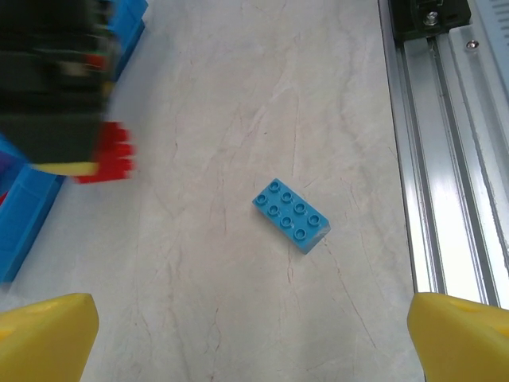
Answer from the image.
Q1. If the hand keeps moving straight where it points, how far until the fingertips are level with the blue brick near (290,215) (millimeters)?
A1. 159 mm.

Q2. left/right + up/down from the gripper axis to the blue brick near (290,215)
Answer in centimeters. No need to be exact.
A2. Right by 3 cm, down by 6 cm.

